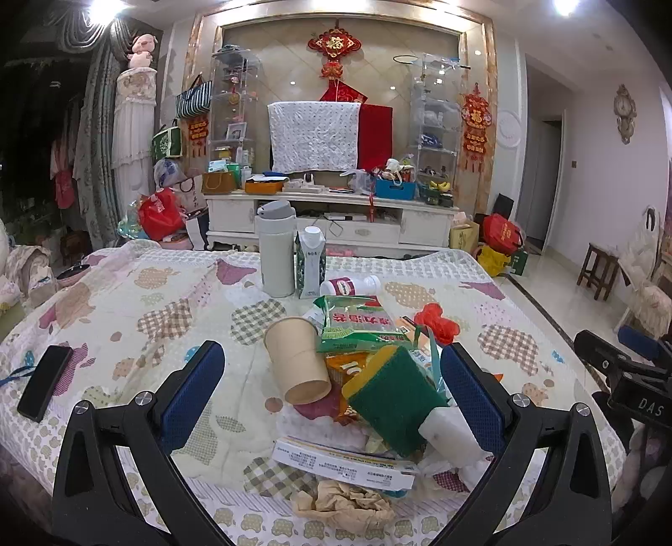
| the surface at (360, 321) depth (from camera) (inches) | 12 |
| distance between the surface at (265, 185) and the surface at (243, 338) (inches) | 62 |
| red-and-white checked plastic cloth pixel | not in frame |
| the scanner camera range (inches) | not in the image |
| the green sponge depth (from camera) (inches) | 8 |
